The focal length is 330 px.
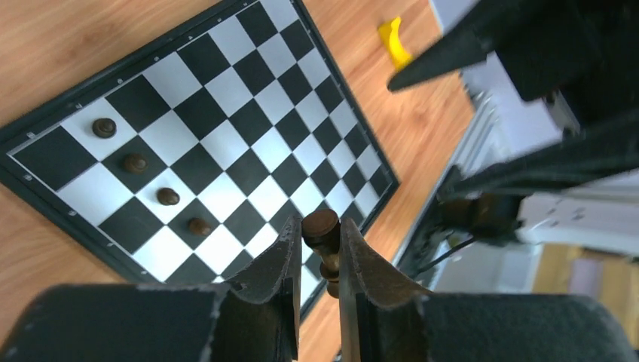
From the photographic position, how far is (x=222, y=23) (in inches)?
12.06

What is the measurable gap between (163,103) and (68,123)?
69mm

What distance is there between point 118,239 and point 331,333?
295 mm

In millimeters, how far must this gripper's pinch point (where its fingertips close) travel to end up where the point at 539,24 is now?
152

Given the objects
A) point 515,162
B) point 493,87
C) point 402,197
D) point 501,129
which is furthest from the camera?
point 501,129

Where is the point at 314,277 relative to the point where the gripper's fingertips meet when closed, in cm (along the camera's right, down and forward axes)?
(-1.1, 9.4, 24.0)

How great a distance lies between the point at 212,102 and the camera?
0.993 feet

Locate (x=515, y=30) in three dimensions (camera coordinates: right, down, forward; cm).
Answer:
(9.9, -8.0, 16.8)

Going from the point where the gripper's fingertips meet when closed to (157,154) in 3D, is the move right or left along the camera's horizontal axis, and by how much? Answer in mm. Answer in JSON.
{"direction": "left", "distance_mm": 141}

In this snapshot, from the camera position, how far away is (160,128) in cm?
27.5

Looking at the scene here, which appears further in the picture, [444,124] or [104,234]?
[444,124]

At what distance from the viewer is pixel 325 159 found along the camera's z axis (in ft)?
1.290

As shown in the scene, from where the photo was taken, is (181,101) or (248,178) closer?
(181,101)

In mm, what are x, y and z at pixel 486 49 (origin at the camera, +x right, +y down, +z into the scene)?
(87, -73, 174)

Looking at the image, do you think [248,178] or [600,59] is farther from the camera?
[248,178]

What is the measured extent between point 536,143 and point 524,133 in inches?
1.47

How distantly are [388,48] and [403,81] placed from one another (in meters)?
0.352

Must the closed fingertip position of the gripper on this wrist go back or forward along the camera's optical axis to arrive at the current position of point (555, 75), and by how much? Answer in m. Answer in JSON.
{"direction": "forward", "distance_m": 0.020}

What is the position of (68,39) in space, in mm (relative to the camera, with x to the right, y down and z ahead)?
(-199, -112, 250)

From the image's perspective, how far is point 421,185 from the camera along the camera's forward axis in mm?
558

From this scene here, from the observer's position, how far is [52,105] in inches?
9.00

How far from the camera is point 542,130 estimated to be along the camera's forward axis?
0.711 meters

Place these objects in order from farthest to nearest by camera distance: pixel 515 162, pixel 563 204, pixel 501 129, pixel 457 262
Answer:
1. pixel 501 129
2. pixel 457 262
3. pixel 563 204
4. pixel 515 162

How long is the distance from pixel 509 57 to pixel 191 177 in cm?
26.0

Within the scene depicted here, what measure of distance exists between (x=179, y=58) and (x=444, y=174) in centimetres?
48.4

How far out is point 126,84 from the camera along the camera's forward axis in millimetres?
258

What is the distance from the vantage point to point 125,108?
25.9cm
